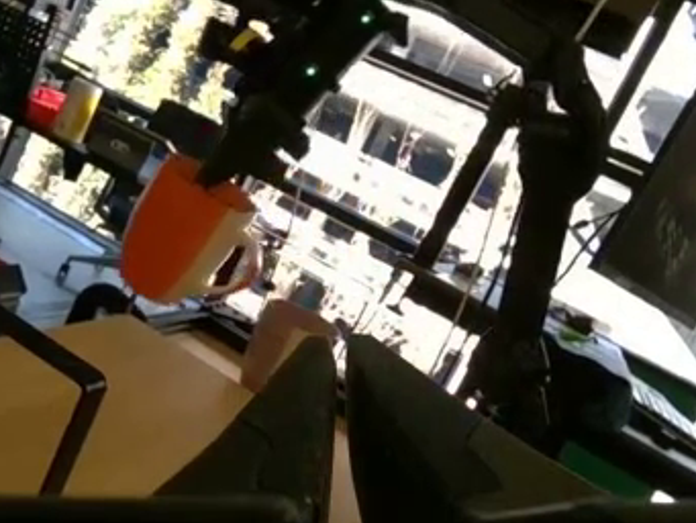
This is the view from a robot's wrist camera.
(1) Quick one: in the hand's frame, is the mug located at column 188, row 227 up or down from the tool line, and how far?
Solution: down: 4.6 inches
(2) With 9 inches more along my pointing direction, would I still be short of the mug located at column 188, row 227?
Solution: yep
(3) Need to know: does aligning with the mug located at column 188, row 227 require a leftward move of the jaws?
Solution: yep
